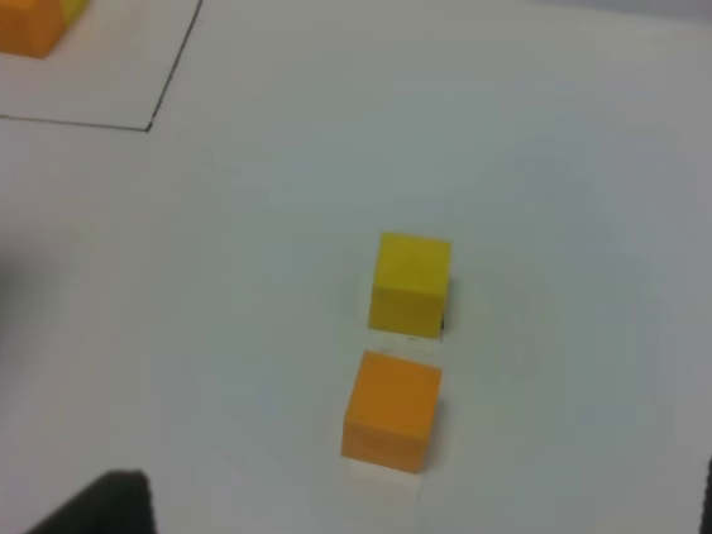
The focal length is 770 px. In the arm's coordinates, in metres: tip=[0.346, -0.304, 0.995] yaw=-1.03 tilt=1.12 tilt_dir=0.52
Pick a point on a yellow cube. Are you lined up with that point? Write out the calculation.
Yellow cube: pixel (411, 279)
Where the gripper would land if lowered straight down: below the image
Error right in the image: about 0.025 m
Error up in the image: about 0.225 m
Image right, in the arm's axes = (cos(yaw), sin(yaw)) = (cos(-1.03), sin(-1.03)) = (0.515, -0.857)
Image up, in the arm's axes = (-sin(yaw), cos(yaw)) = (0.857, 0.515)
Move = error right * image right + error up * image up = 0.025 * (0.515, -0.857) + 0.225 * (0.857, 0.515) = (0.206, 0.094) m
Goal = tip + move = (0.346, -0.304) + (0.206, 0.094) = (0.552, -0.210) m
Distance to move = sqrt(0.206^2 + 0.094^2) = 0.226 m
Lined up (within 0.02 m)? 0.226 >= 0.02, so no
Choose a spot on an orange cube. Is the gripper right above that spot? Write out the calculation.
Orange cube: pixel (395, 397)
Where the gripper would land if lowered straight down: below the image
Error right in the image: about 0.015 m
Error up in the image: about 0.153 m
Image right, in the arm's axes = (cos(yaw), sin(yaw)) = (cos(-1.03), sin(-1.03)) = (0.515, -0.857)
Image up, in the arm's axes = (-sin(yaw), cos(yaw)) = (0.857, 0.515)
Move = error right * image right + error up * image up = 0.015 * (0.515, -0.857) + 0.153 * (0.857, 0.515) = (0.139, 0.066) m
Goal = tip + move = (0.346, -0.304) + (0.139, 0.066) = (0.485, -0.238) m
Distance to move = sqrt(0.139^2 + 0.066^2) = 0.154 m
Lined up (within 0.02 m)? 0.154 >= 0.02, so no
